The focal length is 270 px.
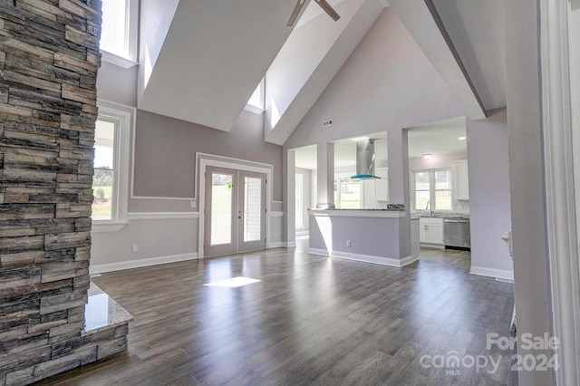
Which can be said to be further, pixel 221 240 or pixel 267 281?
pixel 221 240

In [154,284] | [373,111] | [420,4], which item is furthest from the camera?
[373,111]

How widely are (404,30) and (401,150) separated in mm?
2272

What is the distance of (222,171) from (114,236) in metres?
2.30

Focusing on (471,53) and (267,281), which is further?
(267,281)

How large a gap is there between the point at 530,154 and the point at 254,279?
11.6 feet

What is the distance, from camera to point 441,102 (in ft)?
15.0

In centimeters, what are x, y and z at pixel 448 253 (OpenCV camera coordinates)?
(361, 138, 619)

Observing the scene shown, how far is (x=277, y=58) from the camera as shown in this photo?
6492 millimetres

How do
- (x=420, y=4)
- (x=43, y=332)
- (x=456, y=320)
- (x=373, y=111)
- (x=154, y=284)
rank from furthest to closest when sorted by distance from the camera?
(x=373, y=111)
(x=154, y=284)
(x=456, y=320)
(x=420, y=4)
(x=43, y=332)

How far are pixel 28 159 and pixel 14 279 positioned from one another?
2.27 ft

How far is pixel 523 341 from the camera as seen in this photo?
0.84 meters

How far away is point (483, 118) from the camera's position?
4.16 meters

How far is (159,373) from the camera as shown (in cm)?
168

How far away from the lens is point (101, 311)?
206 centimetres

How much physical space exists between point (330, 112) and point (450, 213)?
4317mm

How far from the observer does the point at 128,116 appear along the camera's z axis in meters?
4.46

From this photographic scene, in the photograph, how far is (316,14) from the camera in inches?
226

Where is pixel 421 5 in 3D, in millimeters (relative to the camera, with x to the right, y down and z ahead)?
(960, -1362, 1974)

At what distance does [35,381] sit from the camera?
62.7 inches

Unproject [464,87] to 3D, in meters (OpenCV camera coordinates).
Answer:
(2.08, -1.26, 3.23)

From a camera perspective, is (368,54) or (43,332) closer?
(43,332)

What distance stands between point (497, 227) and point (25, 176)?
17.6ft
